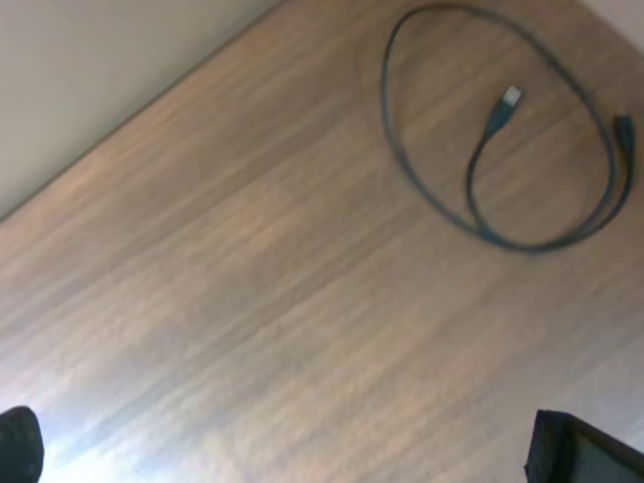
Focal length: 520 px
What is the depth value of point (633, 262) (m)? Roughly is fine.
0.42 m
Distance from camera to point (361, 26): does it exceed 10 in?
yes
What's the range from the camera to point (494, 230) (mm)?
438 mm
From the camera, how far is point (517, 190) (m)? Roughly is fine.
0.44 m
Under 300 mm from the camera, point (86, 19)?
no
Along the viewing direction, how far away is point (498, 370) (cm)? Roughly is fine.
41 cm
